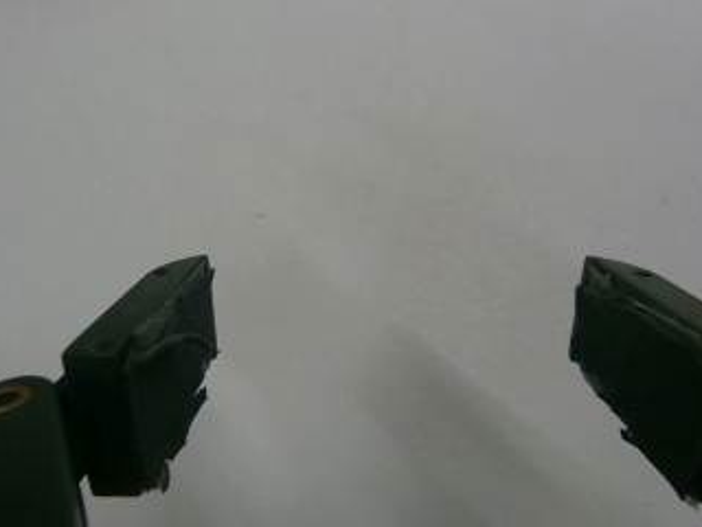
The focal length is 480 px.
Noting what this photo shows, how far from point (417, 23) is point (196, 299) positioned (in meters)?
0.182

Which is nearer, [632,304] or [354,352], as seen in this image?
[632,304]

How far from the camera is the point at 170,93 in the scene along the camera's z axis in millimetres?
202

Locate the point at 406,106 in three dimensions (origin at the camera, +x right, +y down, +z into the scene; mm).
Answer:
(23, -64, 193)

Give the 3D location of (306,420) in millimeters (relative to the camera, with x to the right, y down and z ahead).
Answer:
(-13, 46, 139)

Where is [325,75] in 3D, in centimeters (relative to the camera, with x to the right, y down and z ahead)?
(-1.1, -8.0, 20.3)

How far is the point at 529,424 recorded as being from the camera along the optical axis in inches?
5.35

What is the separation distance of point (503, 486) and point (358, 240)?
3.41 inches

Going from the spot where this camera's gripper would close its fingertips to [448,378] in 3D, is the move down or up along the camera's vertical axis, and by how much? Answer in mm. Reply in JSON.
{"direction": "down", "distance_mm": 28}

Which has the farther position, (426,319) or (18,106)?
(18,106)

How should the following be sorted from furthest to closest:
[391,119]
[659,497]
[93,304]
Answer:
[391,119], [93,304], [659,497]

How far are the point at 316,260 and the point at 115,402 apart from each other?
102 millimetres

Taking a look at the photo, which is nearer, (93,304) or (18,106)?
(93,304)

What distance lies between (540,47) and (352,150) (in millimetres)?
98

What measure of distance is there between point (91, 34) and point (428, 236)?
0.187m

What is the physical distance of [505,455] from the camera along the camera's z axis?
0.434 ft

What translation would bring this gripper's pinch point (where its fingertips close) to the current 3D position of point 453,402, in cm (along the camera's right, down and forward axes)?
(2.2, 3.4, 2.7)

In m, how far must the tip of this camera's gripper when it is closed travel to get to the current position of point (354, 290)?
0.045

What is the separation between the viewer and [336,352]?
0.485 feet

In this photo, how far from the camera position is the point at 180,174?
0.182m

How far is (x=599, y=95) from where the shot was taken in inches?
7.56

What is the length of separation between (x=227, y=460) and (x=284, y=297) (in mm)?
52

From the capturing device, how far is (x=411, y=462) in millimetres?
132

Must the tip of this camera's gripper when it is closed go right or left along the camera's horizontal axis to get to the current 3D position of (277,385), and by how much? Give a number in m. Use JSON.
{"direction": "left", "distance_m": 0.030}

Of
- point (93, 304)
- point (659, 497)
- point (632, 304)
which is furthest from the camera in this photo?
point (93, 304)

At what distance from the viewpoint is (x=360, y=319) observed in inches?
6.00

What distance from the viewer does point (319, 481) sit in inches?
5.16
